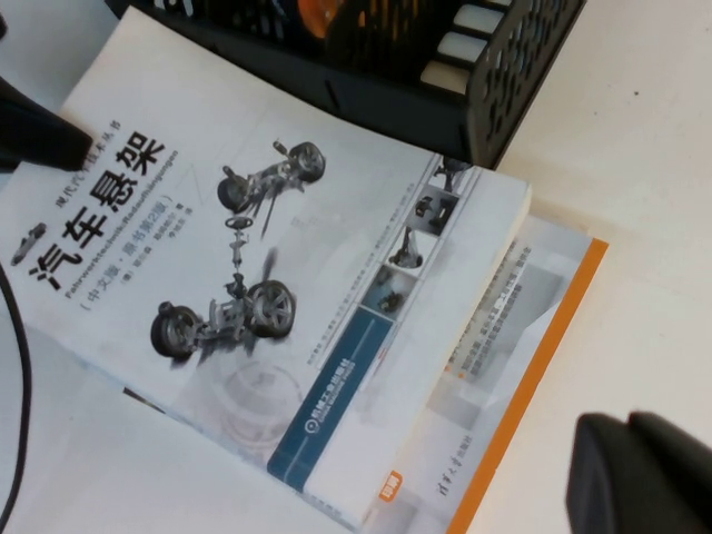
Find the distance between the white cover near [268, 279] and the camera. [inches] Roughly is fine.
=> 14 inches
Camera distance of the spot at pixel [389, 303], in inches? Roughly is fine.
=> 13 inches
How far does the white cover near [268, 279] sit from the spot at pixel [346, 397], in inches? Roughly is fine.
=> 3 inches
